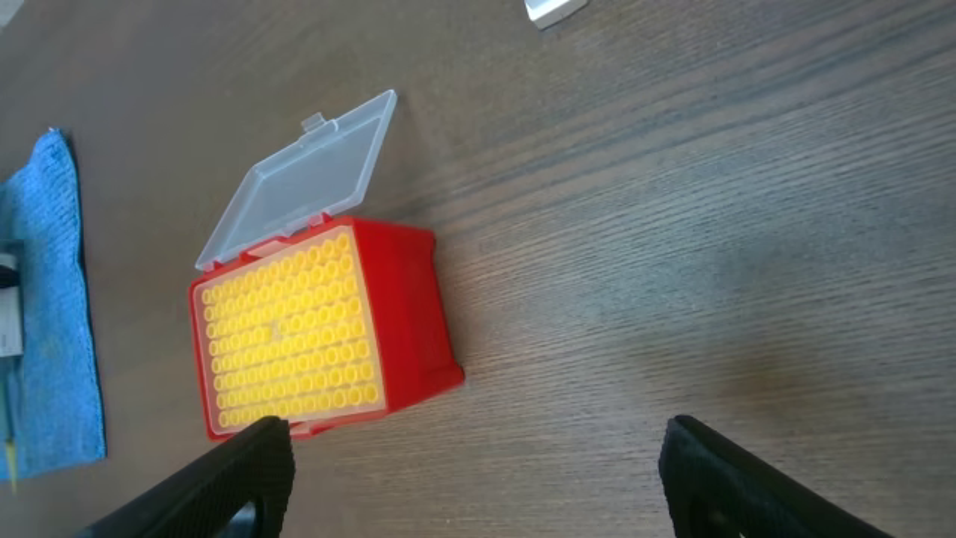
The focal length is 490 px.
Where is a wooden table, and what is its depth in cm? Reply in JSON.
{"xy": [717, 224], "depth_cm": 19.0}
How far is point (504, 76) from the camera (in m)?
0.238
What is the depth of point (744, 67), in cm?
18.7
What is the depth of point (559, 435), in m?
0.220
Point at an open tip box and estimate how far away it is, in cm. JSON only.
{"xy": [323, 336], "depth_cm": 21.3}
